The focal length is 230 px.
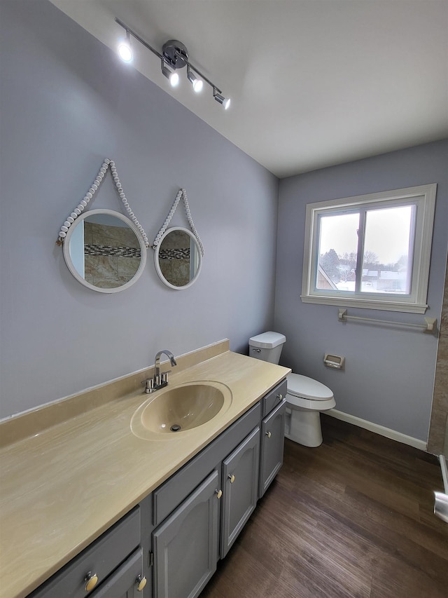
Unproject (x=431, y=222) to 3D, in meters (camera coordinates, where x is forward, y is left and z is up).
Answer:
(1.78, -1.61, 0.59)

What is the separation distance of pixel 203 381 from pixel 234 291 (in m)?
0.85

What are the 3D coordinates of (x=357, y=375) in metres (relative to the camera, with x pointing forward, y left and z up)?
(2.17, -1.26, -0.72)

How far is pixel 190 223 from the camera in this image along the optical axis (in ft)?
4.92

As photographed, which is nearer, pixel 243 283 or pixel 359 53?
pixel 359 53

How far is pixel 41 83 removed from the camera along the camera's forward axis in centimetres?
87

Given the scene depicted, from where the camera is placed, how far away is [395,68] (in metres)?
1.14

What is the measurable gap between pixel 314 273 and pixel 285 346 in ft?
2.86

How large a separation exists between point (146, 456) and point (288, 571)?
1021 mm

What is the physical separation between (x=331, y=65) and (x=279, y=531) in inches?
97.4

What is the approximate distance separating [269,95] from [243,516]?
7.68 ft

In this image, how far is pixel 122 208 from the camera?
1.15m

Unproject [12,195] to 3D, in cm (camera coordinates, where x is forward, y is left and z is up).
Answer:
(83, 76, 37)

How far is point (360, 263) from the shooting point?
215 cm

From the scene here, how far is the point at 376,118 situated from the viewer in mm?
1505

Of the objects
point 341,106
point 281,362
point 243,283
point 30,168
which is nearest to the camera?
point 30,168

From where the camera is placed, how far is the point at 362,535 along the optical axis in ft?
4.23

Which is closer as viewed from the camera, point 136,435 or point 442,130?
point 136,435

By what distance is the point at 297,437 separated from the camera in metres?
1.98

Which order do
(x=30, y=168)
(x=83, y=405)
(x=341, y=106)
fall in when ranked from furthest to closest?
(x=341, y=106) > (x=83, y=405) > (x=30, y=168)

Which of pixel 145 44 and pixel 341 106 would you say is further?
pixel 341 106

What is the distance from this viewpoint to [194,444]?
2.83ft

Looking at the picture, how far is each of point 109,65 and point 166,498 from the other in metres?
1.80
